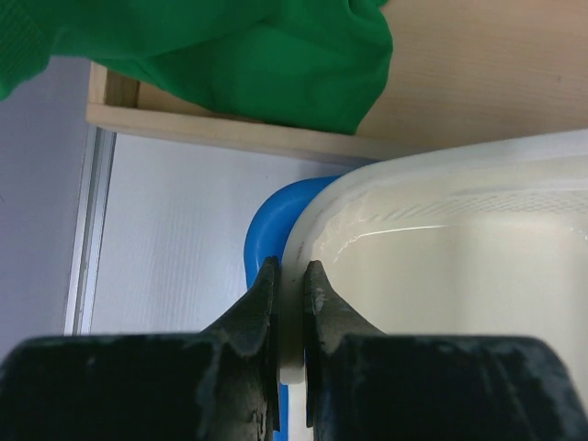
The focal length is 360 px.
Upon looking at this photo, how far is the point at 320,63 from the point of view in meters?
0.303

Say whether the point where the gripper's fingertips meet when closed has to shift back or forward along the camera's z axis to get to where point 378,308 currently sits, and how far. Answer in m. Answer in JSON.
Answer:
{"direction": "forward", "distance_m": 0.150}

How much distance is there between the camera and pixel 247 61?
0.297 m

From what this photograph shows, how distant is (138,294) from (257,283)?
0.267m

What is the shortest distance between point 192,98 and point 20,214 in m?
0.193

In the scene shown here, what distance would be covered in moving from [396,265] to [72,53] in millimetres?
256

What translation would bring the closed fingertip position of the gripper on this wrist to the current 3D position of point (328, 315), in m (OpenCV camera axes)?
(0.010, 0.004, -0.061)

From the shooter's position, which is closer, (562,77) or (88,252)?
(562,77)

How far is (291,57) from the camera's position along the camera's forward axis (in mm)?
300

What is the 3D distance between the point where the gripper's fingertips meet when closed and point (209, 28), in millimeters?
164

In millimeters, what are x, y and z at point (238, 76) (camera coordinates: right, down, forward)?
(-51, -119, 298)

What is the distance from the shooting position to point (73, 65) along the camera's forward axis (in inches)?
13.69

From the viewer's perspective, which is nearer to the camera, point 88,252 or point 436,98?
point 436,98

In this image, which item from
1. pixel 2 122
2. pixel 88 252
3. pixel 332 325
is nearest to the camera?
pixel 332 325

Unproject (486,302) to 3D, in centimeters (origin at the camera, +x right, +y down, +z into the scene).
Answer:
(15.6, 6.9, 29.7)

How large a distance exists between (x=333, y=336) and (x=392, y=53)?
0.990 feet

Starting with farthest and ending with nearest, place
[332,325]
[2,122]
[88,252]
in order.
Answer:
[88,252], [2,122], [332,325]

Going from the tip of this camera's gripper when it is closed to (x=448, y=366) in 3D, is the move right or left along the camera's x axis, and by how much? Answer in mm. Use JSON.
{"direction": "right", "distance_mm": 16}

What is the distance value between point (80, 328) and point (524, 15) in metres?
0.500

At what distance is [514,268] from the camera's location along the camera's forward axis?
11.74 inches

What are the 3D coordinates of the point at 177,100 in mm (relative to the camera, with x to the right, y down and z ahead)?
(-108, -105, 315)

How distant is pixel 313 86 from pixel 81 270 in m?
0.287

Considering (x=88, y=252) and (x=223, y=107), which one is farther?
(x=88, y=252)

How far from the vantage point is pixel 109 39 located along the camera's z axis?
0.157m

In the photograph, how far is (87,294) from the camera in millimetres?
349

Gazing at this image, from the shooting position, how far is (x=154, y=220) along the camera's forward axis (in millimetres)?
333

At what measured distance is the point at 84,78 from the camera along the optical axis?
36.2 centimetres
